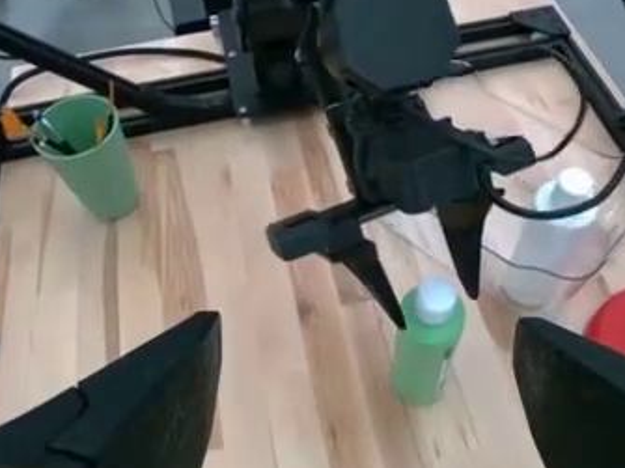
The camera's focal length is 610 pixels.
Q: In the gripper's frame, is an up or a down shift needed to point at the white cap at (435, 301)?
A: down
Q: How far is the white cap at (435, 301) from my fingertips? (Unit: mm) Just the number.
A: 317
